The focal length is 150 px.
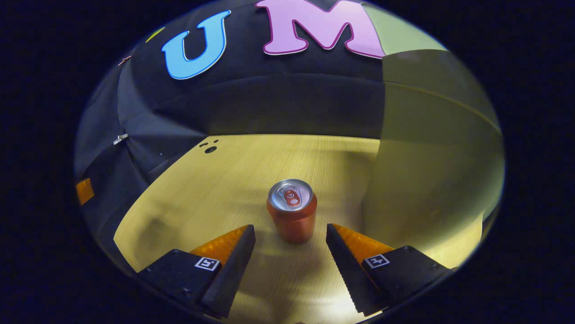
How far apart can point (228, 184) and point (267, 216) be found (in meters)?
0.153

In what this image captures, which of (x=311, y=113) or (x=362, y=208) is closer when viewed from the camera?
(x=362, y=208)

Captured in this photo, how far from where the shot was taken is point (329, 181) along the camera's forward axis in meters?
0.318

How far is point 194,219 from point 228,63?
46.9 cm

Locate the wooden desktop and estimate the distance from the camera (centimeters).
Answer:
(233, 180), 35.4 centimeters

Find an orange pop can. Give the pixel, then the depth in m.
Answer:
[291, 210], 0.144 m

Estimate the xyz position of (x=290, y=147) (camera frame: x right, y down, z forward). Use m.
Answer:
(0.011, -0.054, 0.458)

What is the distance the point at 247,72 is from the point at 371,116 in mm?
392

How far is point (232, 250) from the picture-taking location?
8.7 centimetres

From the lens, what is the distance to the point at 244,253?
0.098 metres

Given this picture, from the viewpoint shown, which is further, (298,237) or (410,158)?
(298,237)

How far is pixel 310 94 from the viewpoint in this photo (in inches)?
14.23

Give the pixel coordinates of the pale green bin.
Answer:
[433, 157]

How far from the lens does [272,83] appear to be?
349mm

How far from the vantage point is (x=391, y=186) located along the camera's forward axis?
13.0cm

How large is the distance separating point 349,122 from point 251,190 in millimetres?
369

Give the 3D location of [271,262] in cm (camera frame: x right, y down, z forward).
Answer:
(-2.5, 17.6, 17.5)

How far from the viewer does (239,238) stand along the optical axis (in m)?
0.108

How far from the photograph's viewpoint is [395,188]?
0.391 feet

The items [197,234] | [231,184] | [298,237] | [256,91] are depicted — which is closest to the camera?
[298,237]
